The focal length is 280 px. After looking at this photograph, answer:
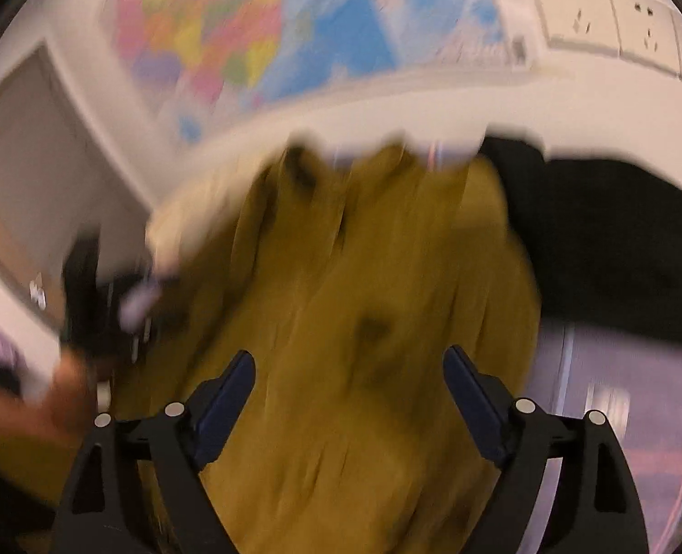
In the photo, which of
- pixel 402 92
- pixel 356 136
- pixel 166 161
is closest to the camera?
pixel 402 92

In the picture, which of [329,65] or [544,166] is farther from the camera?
[329,65]

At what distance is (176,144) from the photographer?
59.2 cm

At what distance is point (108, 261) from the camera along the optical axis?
45.67 inches

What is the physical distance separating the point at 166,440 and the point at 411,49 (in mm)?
367

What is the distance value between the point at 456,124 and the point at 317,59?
19.8 cm

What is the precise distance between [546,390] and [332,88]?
422mm

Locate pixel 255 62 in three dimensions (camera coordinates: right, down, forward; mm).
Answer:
(-130, -321, 320)

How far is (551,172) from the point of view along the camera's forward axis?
176mm

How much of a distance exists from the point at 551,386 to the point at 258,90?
21.05 inches

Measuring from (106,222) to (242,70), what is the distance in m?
1.340

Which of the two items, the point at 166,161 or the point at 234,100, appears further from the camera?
the point at 166,161

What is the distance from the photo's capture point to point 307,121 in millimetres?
389

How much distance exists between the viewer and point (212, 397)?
79 mm

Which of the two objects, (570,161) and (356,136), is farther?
(356,136)

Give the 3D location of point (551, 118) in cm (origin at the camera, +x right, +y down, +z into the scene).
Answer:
(23.2, -17.7, 21.2)

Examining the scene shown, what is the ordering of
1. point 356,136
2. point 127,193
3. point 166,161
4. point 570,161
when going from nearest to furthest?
point 570,161 < point 356,136 < point 166,161 < point 127,193

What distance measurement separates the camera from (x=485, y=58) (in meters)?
0.201

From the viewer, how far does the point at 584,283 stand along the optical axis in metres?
0.155

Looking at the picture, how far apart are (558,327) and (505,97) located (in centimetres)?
24.5

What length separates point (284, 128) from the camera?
41.9 centimetres

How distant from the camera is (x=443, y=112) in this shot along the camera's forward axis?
284 millimetres

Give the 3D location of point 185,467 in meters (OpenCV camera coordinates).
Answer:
(-0.037, 0.045, 0.049)
